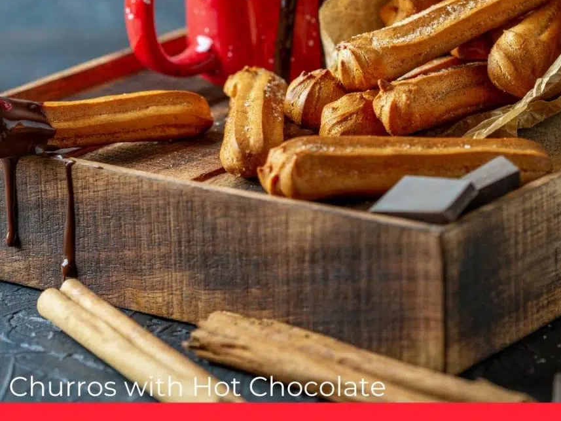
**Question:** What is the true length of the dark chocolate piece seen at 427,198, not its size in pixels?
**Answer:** 3 centimeters

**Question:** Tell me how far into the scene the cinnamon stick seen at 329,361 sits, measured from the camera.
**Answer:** 54 centimeters

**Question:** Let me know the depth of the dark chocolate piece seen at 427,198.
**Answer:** 53 centimeters

